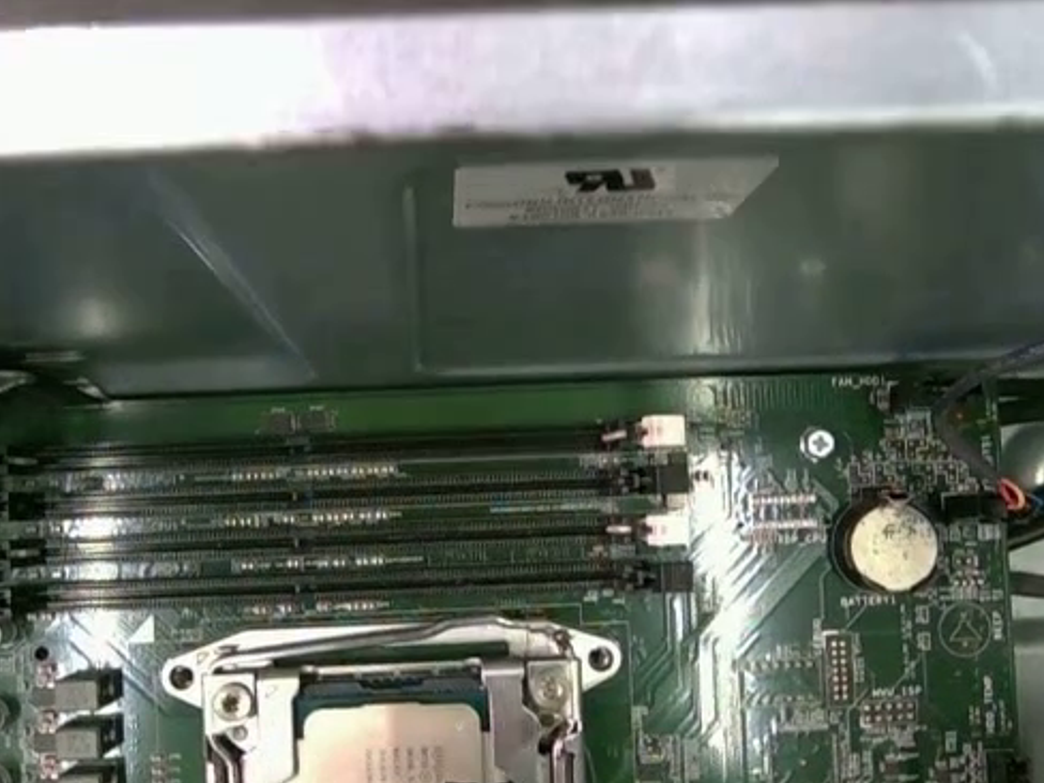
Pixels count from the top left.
How wide is the coin battery at (x=882, y=538) from the gripper's point of view? In cm, please. Format: JSON
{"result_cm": 2.3}
Where along the depth axis is the coin battery at (x=882, y=538), counting from the camera? In cm, please. Format: JSON
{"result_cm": 18.7}
Give the depth of the cpu cover at (x=394, y=670) relative to the camera. In cm, please. Format: JSON
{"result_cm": 18.5}
